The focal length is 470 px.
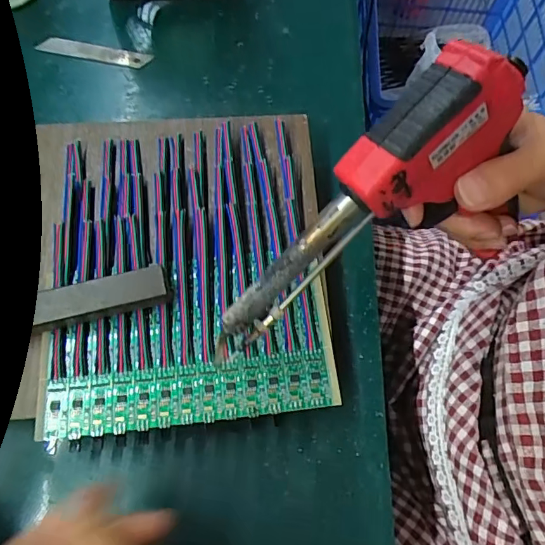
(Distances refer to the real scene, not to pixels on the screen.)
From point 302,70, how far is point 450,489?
348mm

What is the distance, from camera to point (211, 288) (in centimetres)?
28.5

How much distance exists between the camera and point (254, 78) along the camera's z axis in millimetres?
401

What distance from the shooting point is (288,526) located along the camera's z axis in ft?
0.86

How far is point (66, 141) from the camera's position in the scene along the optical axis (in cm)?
32.5

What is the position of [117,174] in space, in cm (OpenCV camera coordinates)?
(-10.3, -6.5, 31.2)

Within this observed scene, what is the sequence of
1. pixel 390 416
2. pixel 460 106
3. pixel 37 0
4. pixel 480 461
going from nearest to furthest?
1. pixel 460 106
2. pixel 480 461
3. pixel 390 416
4. pixel 37 0

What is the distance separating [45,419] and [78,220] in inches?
4.70

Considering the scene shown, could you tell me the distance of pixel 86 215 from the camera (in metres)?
0.30

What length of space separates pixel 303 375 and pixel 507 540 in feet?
0.57

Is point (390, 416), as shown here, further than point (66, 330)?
Yes

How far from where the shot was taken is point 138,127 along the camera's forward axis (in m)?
0.33

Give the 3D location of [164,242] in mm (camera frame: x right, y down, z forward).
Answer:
(-68, -19, 295)

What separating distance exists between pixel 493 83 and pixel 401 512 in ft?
0.95

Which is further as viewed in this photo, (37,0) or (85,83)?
(37,0)

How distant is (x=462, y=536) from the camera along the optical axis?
31.4cm

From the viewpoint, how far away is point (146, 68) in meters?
0.41

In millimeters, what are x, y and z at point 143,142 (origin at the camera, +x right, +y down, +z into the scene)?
(-90, -91, 328)

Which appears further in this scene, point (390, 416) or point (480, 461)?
point (390, 416)

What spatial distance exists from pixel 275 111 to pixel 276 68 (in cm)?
4.6

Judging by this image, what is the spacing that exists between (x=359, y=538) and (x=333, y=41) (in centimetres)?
38.7

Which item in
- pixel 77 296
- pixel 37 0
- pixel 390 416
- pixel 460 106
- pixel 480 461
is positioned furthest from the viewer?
pixel 37 0

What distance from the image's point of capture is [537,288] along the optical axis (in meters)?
0.24
